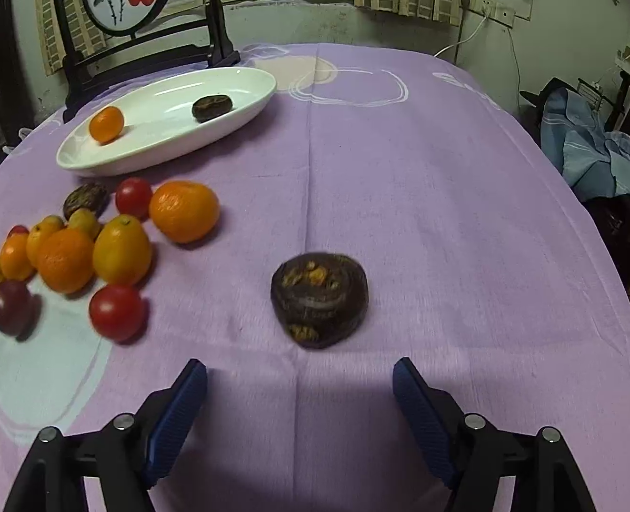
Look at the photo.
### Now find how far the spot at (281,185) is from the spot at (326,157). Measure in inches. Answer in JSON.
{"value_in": 1.9}

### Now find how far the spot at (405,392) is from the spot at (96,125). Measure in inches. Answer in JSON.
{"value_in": 14.6}

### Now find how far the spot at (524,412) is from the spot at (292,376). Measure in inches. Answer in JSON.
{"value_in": 4.5}

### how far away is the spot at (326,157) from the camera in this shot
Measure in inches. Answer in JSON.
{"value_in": 8.7}

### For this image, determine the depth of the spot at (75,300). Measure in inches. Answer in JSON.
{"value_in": 5.5}

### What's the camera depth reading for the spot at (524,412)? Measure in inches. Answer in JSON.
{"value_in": 3.8}

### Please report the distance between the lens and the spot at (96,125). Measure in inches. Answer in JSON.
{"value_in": 9.3}

